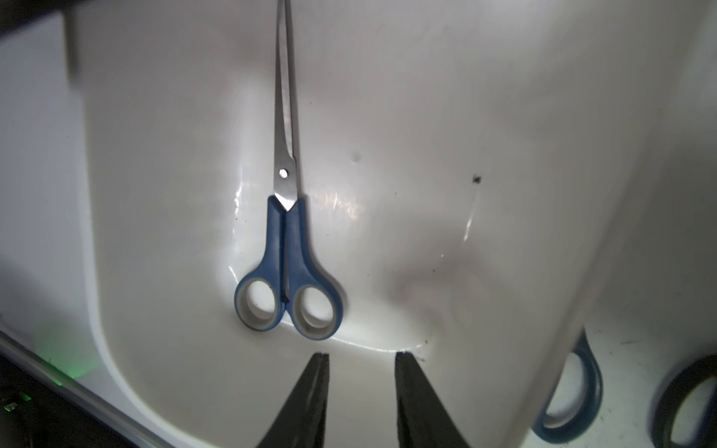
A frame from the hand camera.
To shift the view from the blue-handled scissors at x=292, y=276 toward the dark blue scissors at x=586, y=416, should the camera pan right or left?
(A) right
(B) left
A
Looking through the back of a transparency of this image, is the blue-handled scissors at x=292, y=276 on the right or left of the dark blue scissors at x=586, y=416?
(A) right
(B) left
A
